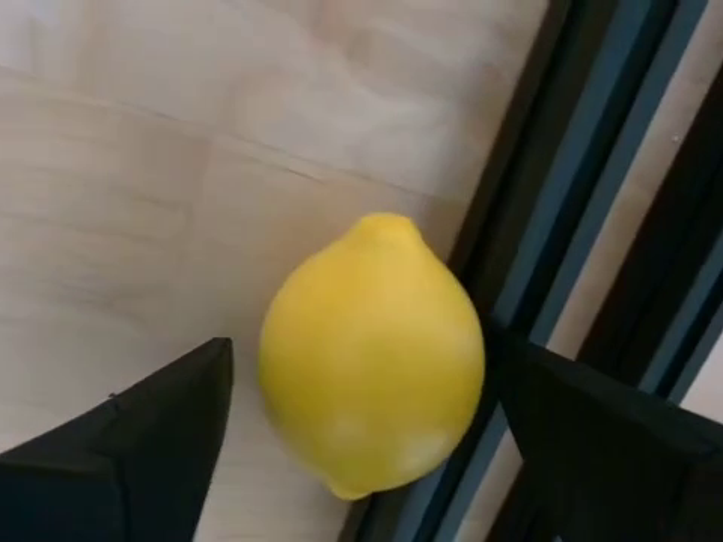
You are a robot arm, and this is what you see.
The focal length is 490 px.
Side to side, the width of the small round yellow fruit is about 4.5 cm.
